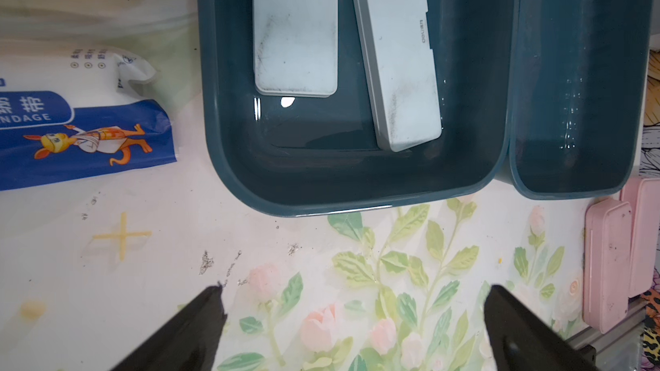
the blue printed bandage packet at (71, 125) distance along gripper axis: 8.4 cm
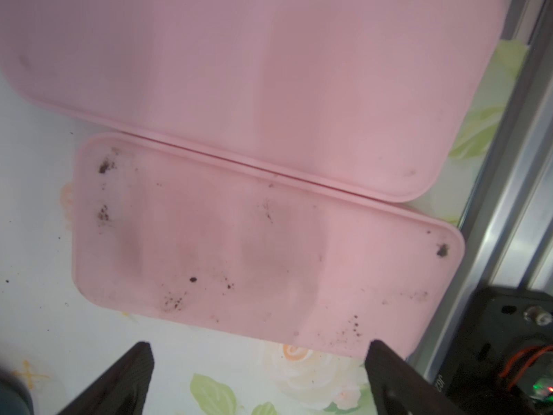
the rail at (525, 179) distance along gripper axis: 7.0 cm
